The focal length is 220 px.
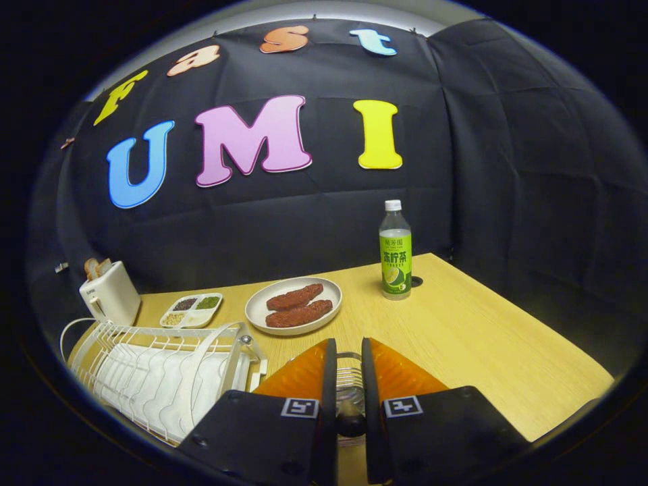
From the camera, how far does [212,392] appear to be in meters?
0.198

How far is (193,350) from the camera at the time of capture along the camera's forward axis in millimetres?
300

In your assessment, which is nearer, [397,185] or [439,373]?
[439,373]

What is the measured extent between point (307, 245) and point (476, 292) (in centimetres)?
48.3

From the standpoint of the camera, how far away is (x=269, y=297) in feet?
1.606

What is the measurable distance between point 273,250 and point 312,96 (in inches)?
22.54

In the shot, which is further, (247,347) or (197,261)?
(197,261)

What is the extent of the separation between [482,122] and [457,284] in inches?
25.56

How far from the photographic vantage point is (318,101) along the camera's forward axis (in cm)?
55.8

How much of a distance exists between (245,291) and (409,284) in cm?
41.6

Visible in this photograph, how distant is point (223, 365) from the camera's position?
25.7 centimetres

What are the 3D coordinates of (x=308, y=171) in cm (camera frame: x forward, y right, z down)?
(61.6, -4.9, -23.8)

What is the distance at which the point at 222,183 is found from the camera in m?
0.588

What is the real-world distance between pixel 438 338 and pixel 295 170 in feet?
1.924

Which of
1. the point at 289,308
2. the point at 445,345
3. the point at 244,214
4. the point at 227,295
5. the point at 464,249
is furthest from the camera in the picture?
the point at 464,249

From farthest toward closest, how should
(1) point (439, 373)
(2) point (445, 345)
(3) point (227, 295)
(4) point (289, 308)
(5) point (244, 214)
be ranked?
(5) point (244, 214) > (3) point (227, 295) > (4) point (289, 308) > (2) point (445, 345) > (1) point (439, 373)

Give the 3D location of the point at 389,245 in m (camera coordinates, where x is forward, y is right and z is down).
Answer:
(0.378, 0.116, 0.004)

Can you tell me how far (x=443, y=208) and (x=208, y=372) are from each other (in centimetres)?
85.1

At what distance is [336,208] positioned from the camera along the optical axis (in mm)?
655

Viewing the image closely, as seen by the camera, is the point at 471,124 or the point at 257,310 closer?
the point at 257,310

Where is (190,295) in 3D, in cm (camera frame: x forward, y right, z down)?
(54.4, -39.4, 16.8)

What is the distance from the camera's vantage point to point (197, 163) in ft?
1.831

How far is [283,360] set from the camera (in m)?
0.278
